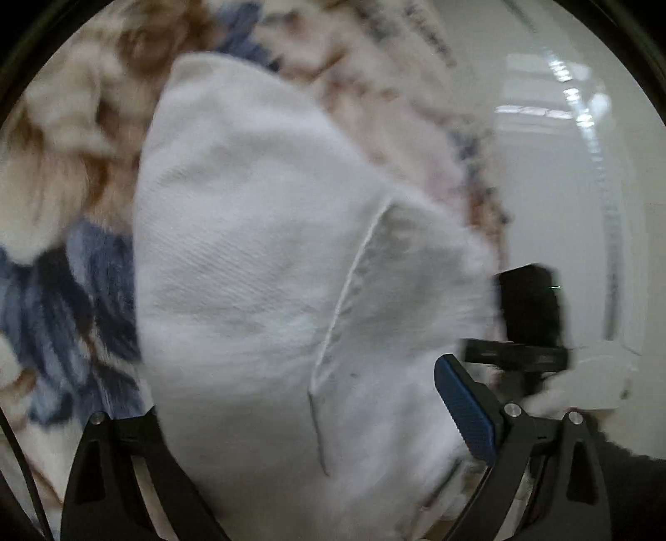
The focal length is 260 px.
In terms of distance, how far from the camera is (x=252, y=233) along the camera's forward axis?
0.130m

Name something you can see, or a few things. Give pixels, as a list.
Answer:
- white wall [561,207]

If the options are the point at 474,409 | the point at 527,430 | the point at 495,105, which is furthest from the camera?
the point at 495,105

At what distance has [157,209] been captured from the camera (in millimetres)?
97

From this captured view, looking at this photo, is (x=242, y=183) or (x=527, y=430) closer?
(x=527, y=430)

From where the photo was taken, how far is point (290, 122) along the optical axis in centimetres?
14.2

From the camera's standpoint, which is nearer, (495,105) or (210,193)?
(210,193)

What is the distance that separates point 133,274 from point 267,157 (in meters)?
0.100

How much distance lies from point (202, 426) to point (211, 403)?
0.61 inches

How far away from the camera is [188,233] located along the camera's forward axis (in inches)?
4.21

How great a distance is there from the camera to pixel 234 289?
124 mm

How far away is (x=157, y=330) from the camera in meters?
0.098

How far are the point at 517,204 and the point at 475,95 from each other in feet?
1.074

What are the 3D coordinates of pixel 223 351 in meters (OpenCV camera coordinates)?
(-0.058, 0.037, 0.119)

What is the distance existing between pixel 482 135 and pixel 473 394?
0.609m

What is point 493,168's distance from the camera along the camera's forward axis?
0.487 metres

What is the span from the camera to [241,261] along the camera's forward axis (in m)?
0.126

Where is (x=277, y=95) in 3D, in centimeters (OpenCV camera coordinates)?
(-4.0, -12.4, 13.4)
